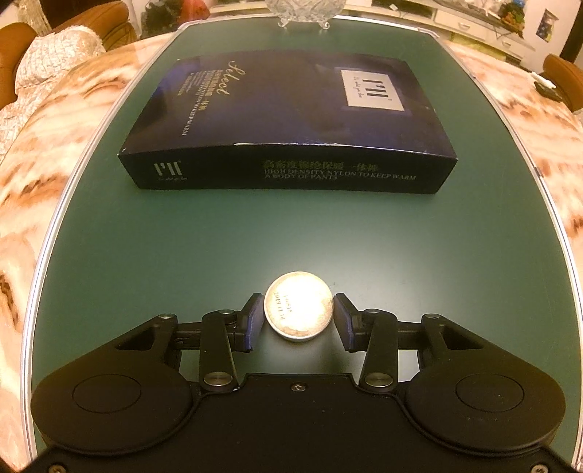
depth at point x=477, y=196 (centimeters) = 22.3
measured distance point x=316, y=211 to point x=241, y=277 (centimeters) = 7.6
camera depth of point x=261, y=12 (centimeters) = 126.3
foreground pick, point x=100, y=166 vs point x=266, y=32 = point x=100, y=166
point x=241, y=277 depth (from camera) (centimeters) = 18.5
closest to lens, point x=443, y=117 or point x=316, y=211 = point x=316, y=211
